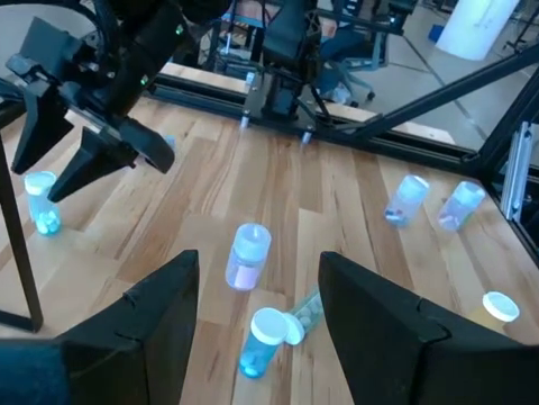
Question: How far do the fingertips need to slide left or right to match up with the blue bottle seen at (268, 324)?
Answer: Roughly 15 millimeters right for the blue bottle seen at (268, 324).

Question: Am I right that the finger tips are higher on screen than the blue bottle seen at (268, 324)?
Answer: Yes.

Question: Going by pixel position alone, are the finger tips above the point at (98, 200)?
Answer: No.

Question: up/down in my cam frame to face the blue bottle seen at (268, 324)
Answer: Shift down, then it points at the blue bottle seen at (268, 324).

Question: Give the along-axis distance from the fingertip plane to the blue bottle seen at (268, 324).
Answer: Still 116 millimeters.

